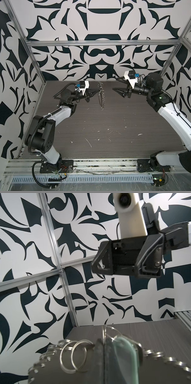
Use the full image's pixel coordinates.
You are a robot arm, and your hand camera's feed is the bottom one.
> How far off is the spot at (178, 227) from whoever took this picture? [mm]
That's 246mm.
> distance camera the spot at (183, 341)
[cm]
48.0cm.
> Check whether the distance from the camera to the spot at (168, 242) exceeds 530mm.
nope
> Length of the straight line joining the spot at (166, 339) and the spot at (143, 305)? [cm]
Approximately 24.7cm.
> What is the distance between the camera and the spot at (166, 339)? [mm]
The spot at (166, 339) sits about 513mm away.
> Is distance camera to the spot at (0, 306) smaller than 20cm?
nope
